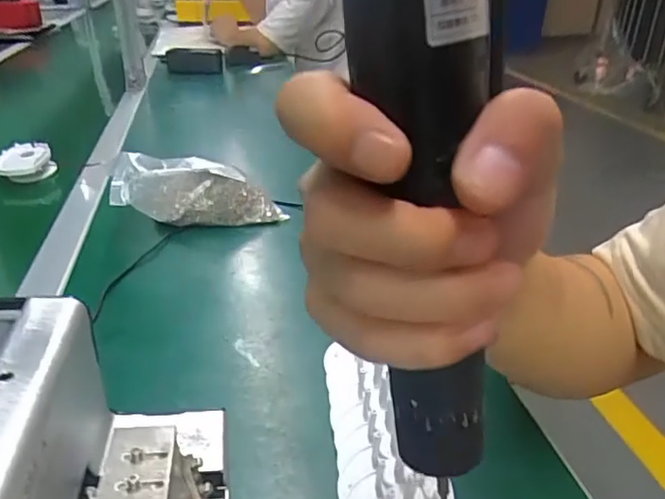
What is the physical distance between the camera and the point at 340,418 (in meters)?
0.36

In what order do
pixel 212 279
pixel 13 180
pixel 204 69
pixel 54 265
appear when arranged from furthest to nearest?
pixel 204 69, pixel 13 180, pixel 54 265, pixel 212 279

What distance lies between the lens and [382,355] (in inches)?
7.17

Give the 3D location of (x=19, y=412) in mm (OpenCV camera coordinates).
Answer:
(-98, 51, 174)

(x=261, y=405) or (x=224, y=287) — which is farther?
(x=224, y=287)

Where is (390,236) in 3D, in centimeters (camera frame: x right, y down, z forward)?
(1.6, -0.3, 16.2)

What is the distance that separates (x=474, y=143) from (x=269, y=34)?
1.54 meters

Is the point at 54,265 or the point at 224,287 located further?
the point at 54,265

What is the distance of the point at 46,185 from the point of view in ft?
2.50

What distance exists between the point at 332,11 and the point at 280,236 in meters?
1.13

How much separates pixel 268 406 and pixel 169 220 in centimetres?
30.3

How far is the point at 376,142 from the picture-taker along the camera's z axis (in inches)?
5.88

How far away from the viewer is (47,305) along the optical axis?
0.22 meters

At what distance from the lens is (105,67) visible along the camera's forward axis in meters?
1.97

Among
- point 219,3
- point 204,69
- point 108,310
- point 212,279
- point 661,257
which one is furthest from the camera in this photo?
point 219,3

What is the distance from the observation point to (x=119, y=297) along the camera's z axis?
19.97 inches

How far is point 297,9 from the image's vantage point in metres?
1.55

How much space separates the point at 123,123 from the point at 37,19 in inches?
47.57

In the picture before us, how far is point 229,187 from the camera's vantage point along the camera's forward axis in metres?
0.63

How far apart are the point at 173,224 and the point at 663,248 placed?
1.490ft

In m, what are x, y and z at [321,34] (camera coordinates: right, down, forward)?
(-0.033, -0.570, 1.610)

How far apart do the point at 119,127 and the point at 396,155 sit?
106.9cm

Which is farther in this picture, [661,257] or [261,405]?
[261,405]
